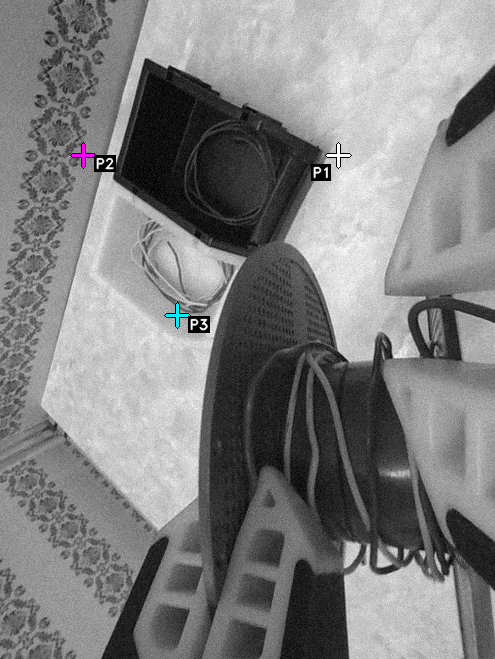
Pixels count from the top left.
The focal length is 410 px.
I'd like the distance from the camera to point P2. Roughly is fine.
Approx. 20 inches
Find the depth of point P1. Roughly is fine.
Approx. 15 inches
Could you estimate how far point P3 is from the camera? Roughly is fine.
Approx. 19 inches
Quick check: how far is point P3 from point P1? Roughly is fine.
Approx. 10 inches
